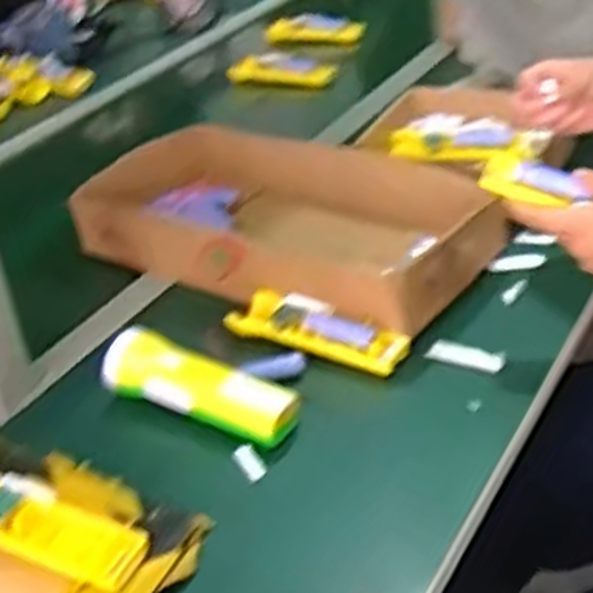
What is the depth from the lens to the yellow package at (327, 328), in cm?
87.5
